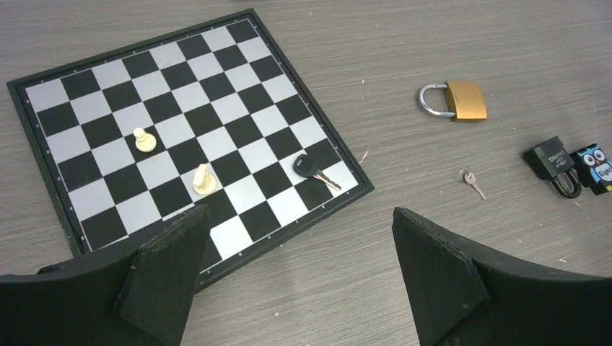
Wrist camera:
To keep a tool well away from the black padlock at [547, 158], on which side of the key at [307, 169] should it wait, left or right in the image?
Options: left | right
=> left
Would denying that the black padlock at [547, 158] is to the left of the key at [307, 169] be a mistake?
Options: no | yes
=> no
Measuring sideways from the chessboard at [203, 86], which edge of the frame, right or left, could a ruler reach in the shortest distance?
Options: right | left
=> left
